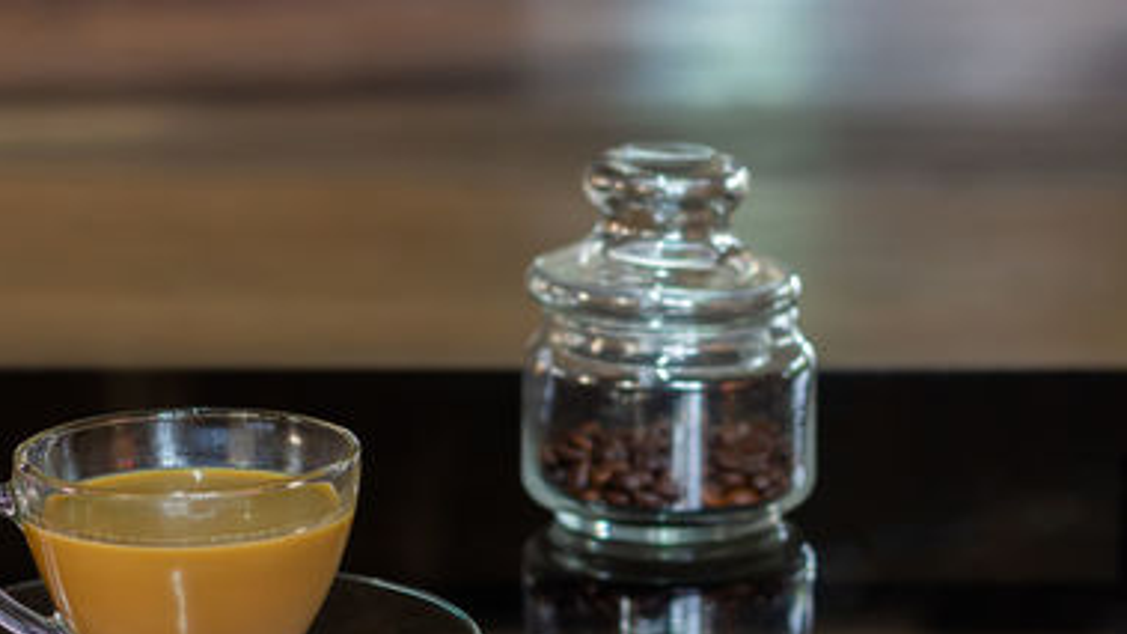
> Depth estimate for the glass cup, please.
About 35.7 inches
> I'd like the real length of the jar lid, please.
About 3.0 inches
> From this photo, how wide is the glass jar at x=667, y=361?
About 3.3 inches
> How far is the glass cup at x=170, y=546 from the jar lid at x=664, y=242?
About 9.9 inches
